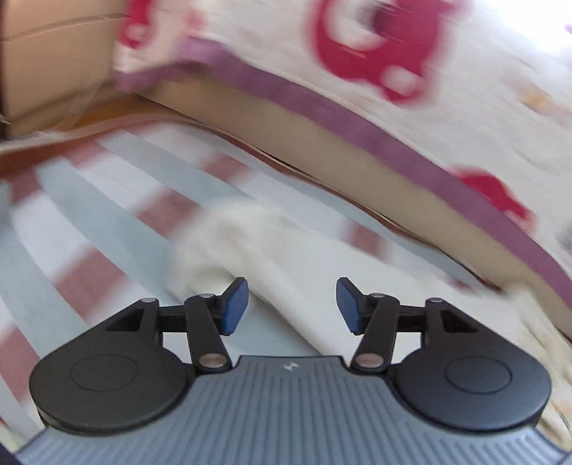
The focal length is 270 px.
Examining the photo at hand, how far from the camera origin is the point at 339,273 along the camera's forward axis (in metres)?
0.316

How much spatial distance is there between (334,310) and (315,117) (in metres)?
0.286

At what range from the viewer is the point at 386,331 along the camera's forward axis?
0.234 feet

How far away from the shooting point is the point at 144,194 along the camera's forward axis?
302 mm

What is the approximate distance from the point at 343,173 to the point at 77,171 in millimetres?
415

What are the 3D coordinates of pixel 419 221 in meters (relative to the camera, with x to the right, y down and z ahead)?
(0.225, 0.007, 0.416)

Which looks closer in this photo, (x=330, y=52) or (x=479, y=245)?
(x=330, y=52)

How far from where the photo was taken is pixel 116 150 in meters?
0.341

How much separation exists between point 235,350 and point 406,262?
0.922 ft

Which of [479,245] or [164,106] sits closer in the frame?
[479,245]

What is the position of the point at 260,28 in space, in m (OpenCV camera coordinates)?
(-0.044, -0.295, 0.335)

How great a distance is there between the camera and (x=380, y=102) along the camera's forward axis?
343 millimetres

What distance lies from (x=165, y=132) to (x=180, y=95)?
117 mm

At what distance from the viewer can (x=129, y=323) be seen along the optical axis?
76 mm

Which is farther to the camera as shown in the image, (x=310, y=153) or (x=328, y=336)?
(x=310, y=153)

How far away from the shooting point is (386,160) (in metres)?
0.383

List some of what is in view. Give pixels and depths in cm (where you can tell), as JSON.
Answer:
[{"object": "sheet", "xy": [89, 221], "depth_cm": 24.2}, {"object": "purple hem", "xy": [357, 118], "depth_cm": 36.9}, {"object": "cardboard box", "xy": [47, 64]}]

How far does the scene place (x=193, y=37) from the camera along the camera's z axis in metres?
0.281
